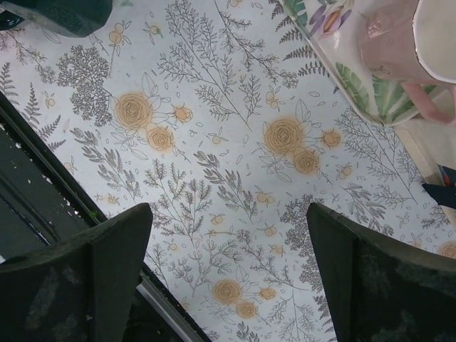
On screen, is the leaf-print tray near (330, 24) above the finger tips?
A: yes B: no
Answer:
A: yes
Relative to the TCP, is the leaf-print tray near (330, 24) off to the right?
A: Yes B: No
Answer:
A: Yes
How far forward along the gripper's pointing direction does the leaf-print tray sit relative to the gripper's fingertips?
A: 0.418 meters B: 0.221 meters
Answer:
B: 0.221 meters
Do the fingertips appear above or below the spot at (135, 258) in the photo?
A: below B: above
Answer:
B: above
